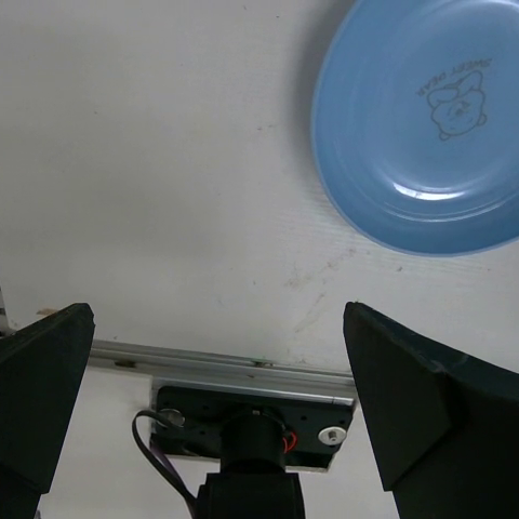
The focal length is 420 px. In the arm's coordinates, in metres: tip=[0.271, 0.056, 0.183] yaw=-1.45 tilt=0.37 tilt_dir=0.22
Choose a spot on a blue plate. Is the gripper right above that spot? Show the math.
Blue plate: pixel (442, 110)
Where the gripper would land: (231, 168)
Gap right in the image ≈ 0.136 m
Gap up in the image ≈ 0.041 m
Image right, in the arm's axes = (cos(yaw), sin(yaw)) = (cos(-1.45), sin(-1.45)) = (0.121, -0.993)
Image up, in the arm's axes = (-sin(yaw), cos(yaw)) = (0.993, 0.121)
Move = gap right × image right + gap up × image up = 0.136 × (0.121, -0.993) + 0.041 × (0.993, 0.121) = (0.057, -0.130) m
New position = tip + move = (0.271, 0.056) + (0.057, -0.130) = (0.328, -0.074) m
Distance to move = √(0.057² + (-0.130)²) = 0.142 m
Lined up (within 0.02 m)? 0.142 ≥ 0.02, so no
